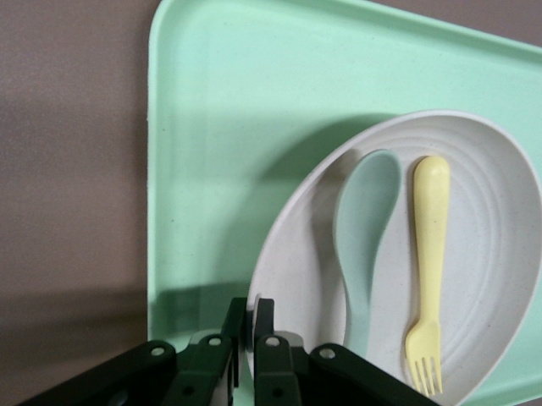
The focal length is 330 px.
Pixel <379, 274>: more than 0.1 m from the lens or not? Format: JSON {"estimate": true}
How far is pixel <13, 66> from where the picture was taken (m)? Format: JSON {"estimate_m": 0.118}
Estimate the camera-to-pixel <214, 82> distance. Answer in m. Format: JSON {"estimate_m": 0.138}
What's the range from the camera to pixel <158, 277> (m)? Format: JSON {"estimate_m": 0.149}
